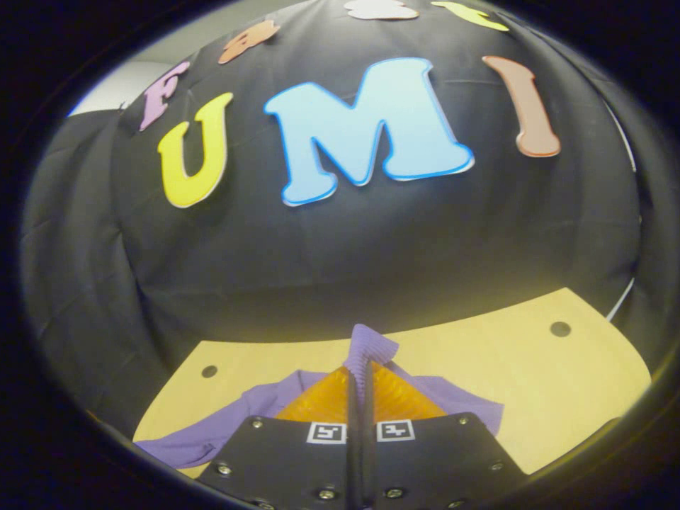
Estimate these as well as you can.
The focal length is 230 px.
1. Depth estimate for the garment at pixel (237, 418), please.
(1) 26.9 cm (2) 18.1 cm
(1)
2. What's the depth to the surface at (443, 114)?
(1) 29.0 cm (2) 14.1 cm (3) 59.7 cm
(1)
3. Which is the far one, the surface at (371, 389) or the table at pixel (527, 375)?
(1) the surface at (371, 389) (2) the table at pixel (527, 375)
(2)
4. In the actual world, the surface at (443, 114) is how far from the table at pixel (527, 375)?
(1) 27.8 cm (2) 14.7 cm (3) 52.4 cm
(3)
